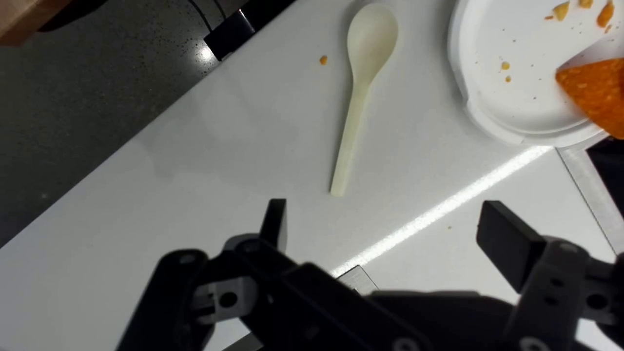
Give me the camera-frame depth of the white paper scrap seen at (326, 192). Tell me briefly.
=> I can't spot any white paper scrap.
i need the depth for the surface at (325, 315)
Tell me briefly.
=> The depth is 3.2 inches.
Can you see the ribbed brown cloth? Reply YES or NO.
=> NO.
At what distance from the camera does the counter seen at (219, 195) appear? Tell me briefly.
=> Roughly 11.7 inches.
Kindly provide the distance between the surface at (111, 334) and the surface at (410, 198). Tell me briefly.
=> Approximately 12.1 inches.
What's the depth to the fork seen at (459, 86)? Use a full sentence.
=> This image doesn't seem to have a fork in it.
